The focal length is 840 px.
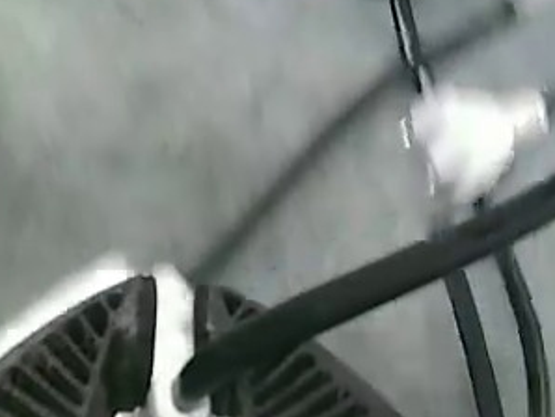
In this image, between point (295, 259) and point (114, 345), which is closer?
point (114, 345)

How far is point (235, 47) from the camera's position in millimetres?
235

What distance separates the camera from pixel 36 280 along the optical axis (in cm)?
19.4

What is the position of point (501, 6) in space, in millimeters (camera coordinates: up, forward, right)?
(64, 269, 70)

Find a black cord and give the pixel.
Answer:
(459, 235)

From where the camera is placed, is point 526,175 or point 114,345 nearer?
point 114,345

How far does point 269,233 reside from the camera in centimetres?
21.7

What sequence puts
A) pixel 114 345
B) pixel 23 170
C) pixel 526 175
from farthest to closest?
pixel 526 175, pixel 23 170, pixel 114 345

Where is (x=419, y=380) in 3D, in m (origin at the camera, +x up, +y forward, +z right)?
(-0.042, 0.215, 0.035)

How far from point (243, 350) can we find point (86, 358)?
2.0cm

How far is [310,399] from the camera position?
0.340ft

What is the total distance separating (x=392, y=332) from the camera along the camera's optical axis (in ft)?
0.71

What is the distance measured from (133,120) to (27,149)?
0.03m

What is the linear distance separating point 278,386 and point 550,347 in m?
0.14

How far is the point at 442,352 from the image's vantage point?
21.9 centimetres

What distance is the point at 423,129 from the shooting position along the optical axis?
23.6 cm

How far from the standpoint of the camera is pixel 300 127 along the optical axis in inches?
9.12

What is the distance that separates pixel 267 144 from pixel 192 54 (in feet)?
0.11
